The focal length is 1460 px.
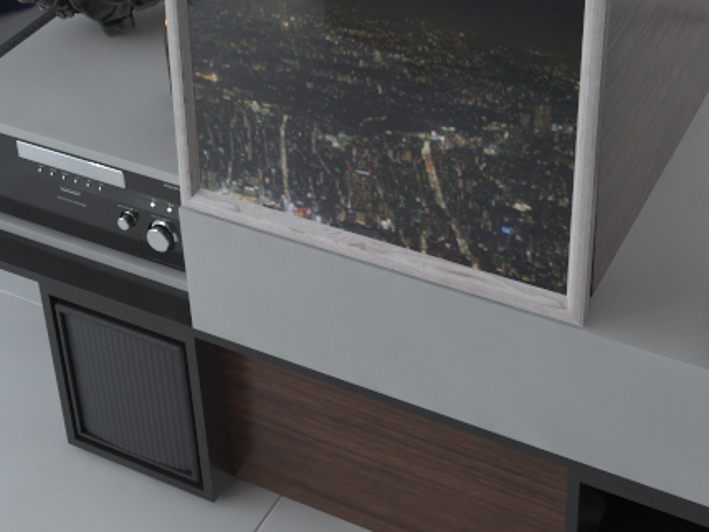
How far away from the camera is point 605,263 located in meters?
1.62

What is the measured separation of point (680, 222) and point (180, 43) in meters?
0.60

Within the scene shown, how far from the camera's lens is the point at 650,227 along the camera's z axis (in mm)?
1691

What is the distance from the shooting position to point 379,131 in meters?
1.56

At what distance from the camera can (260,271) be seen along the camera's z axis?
1.75m

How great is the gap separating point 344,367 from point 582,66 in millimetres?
538

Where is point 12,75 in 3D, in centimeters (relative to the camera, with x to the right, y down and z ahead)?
(-48, -26, 200)

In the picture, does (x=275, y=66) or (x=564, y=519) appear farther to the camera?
(x=564, y=519)

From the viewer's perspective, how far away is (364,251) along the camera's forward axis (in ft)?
5.41

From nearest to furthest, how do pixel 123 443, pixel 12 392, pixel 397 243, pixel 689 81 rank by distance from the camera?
pixel 397 243 < pixel 689 81 < pixel 123 443 < pixel 12 392

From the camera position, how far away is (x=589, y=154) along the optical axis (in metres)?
1.44

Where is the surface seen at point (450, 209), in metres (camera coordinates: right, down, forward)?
(0.10, -0.06, 1.57)

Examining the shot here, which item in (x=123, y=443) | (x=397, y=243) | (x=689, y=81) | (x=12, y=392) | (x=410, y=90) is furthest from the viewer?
(x=12, y=392)

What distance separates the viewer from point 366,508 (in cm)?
200

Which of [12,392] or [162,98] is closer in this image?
[162,98]

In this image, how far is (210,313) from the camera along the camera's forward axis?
1.83m

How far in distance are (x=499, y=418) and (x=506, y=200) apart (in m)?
0.29

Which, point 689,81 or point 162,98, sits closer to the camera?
point 689,81

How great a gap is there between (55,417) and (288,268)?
2.13ft

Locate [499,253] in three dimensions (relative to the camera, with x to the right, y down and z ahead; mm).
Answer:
(154, -15, 1571)

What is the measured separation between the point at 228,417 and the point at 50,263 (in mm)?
319

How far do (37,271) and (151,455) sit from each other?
1.01 ft

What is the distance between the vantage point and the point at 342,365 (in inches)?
69.8
